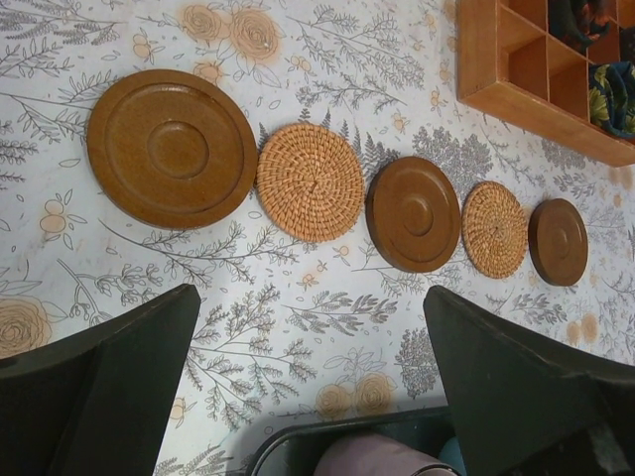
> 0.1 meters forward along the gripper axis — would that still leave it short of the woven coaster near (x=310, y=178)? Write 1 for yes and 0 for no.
1
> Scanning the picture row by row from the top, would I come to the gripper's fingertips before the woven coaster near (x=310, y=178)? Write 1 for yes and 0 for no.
0
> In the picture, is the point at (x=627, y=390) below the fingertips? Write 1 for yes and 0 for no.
1
